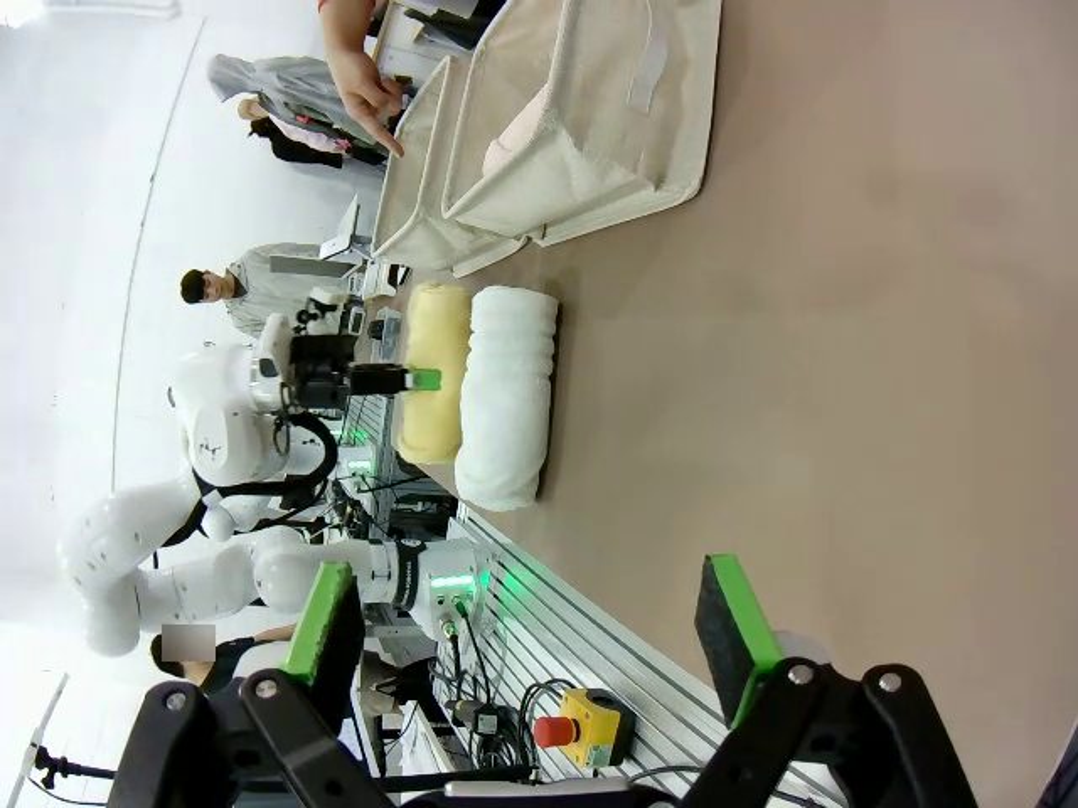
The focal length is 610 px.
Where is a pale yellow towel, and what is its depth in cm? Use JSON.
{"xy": [440, 310], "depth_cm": 70.2}
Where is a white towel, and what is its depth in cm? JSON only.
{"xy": [514, 320], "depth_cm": 55.4}
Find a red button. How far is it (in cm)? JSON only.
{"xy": [551, 731], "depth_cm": 62.1}
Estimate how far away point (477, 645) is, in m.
1.02
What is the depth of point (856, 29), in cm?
28.3
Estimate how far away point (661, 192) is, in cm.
42.7
